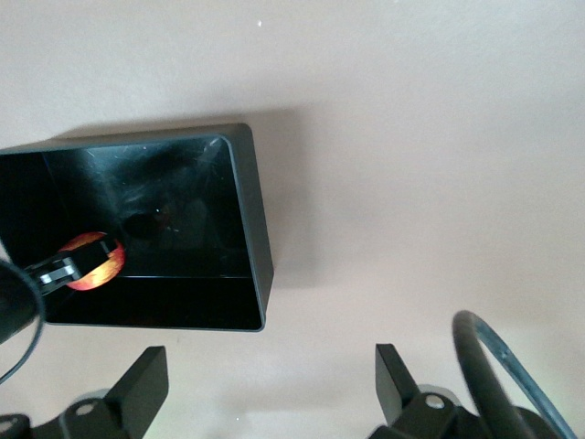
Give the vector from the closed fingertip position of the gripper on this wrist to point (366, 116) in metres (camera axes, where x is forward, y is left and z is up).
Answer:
(0.236, -0.091, 0.178)

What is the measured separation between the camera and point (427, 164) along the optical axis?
411 mm

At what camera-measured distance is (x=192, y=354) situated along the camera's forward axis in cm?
61.9

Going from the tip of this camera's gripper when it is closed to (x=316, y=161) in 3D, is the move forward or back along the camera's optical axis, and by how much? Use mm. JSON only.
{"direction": "forward", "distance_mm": 270}

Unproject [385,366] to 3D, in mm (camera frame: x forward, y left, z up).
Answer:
(130, -33, -54)

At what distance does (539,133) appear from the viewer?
14.78 inches

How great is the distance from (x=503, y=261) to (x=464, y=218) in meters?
0.081

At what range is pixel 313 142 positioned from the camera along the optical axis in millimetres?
423

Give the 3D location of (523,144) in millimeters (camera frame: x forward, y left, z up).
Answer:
(382, -249, 84)

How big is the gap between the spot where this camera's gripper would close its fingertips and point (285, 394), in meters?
0.531

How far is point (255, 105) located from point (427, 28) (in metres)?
0.199

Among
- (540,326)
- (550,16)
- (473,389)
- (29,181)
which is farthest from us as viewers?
(540,326)

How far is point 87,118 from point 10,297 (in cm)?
24.2

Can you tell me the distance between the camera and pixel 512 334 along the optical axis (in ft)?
1.617

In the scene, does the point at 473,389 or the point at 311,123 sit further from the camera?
the point at 311,123

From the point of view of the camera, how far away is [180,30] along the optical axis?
0.393 metres

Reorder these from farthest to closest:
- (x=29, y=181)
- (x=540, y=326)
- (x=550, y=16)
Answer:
(x=540, y=326) → (x=29, y=181) → (x=550, y=16)

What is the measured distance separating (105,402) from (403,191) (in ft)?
1.266

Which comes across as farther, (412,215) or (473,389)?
(412,215)

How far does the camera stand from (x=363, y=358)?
1.850ft

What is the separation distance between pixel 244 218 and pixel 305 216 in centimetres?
13.3

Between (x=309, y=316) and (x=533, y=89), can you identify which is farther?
(x=309, y=316)

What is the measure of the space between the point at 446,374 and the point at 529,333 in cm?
13.6

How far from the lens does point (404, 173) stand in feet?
1.381

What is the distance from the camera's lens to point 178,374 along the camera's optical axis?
651mm

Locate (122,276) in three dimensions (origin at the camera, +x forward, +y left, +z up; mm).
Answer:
(550, 270, -87)

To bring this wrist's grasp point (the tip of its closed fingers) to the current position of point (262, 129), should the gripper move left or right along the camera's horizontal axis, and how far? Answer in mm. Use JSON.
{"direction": "left", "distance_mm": 28}
